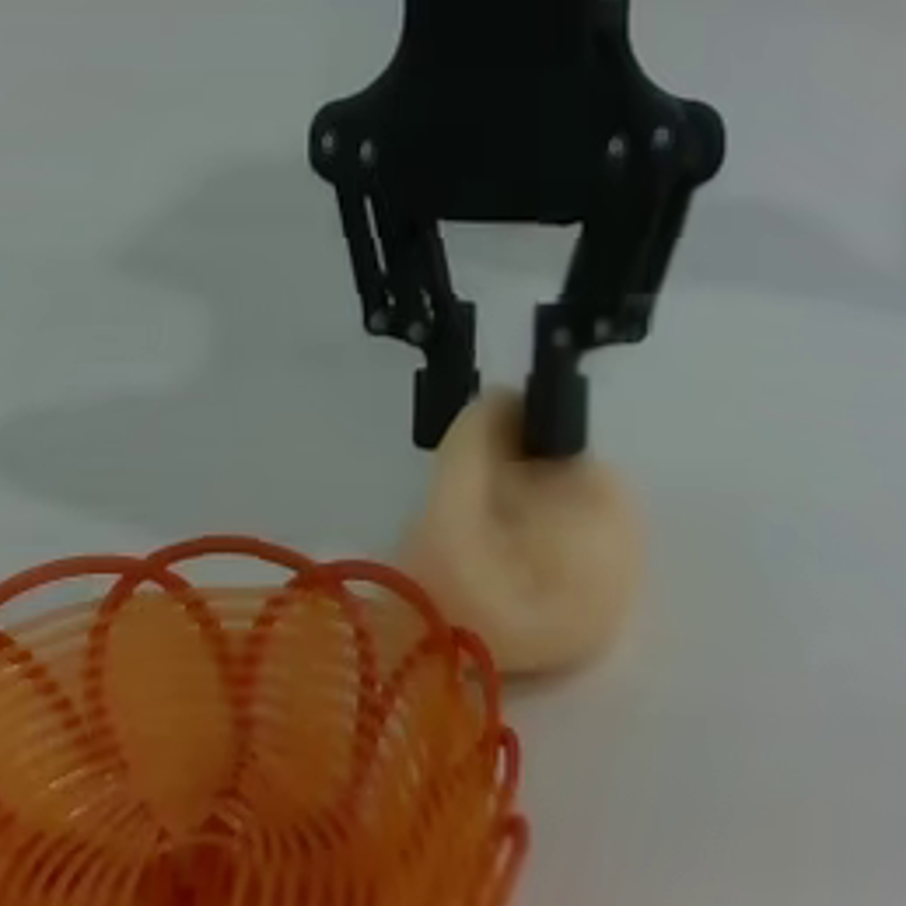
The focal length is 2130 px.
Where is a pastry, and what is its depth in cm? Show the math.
Position in the image: (536, 547)
Endpoints: (432, 473), (624, 621)
Size in the image = √((624 - 432)² + (621 - 473)²) = 242 px
True size ≈ 5.0 cm
Depth = focal length · true size / size in the image = 2130 · 5.0 / 242 = 44.0 cm
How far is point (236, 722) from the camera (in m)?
0.427
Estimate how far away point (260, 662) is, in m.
0.432
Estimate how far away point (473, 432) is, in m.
0.439
